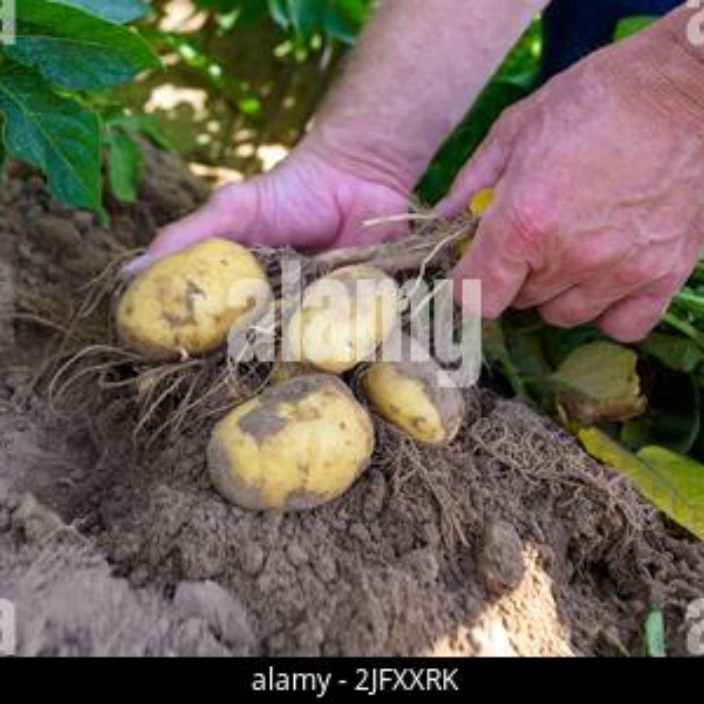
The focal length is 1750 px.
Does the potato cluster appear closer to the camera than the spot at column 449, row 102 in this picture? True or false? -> true
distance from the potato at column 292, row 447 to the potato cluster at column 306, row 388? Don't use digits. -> four centimetres
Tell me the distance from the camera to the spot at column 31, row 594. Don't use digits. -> seventy-three centimetres
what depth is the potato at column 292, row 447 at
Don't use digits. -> seventy-nine centimetres
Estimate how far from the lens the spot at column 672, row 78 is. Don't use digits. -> eighty centimetres
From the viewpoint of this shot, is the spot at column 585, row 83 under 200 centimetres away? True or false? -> true
